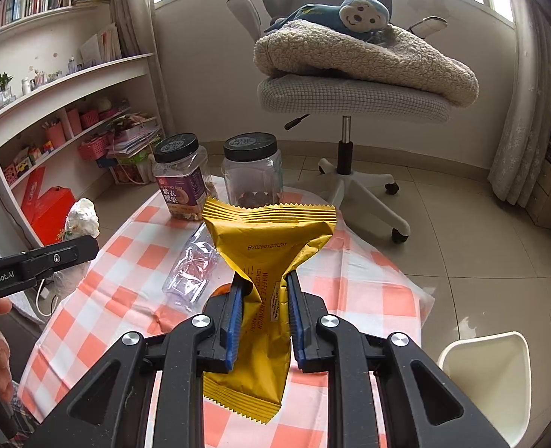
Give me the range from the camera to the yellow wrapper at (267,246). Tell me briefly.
About 4.3 inches from the camera.
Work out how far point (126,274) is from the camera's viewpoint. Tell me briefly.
Maybe 14.6 inches.
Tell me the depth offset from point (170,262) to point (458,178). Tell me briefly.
By about 25.1 inches.
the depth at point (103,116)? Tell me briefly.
I'd say 37.7 inches.
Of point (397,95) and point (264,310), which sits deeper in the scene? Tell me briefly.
Point (397,95) lies farther out.
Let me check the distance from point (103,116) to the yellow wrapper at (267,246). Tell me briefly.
Around 56.9 inches.
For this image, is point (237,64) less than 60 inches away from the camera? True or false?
true
